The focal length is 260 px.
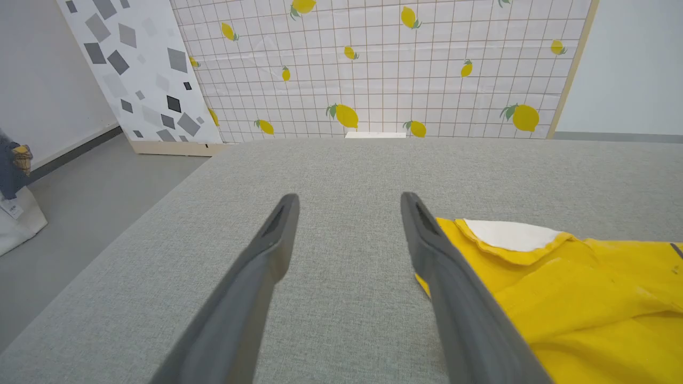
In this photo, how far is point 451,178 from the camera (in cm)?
31.2

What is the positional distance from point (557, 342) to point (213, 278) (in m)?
0.264

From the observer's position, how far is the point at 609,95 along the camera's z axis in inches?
34.27

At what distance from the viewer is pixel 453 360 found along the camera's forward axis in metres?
0.061

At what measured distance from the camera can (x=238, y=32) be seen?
2.739 ft

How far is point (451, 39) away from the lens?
73.7 centimetres

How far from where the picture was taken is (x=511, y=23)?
2.248ft

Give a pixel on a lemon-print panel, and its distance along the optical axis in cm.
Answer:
[384, 64], 81.2 cm

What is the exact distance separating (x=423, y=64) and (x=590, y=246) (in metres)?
0.725

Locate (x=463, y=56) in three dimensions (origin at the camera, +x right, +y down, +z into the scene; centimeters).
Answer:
(35.9, -37.4, 75.6)

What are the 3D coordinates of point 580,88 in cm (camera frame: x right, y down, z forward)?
(83.8, -33.4, 87.8)

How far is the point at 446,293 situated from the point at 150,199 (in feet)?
3.967

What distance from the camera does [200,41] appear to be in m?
0.875

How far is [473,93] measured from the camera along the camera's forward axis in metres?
0.809

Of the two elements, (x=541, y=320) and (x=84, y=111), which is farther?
(x=84, y=111)

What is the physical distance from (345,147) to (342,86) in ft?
1.734

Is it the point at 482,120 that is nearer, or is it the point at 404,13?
the point at 404,13

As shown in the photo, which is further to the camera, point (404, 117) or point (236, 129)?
point (236, 129)
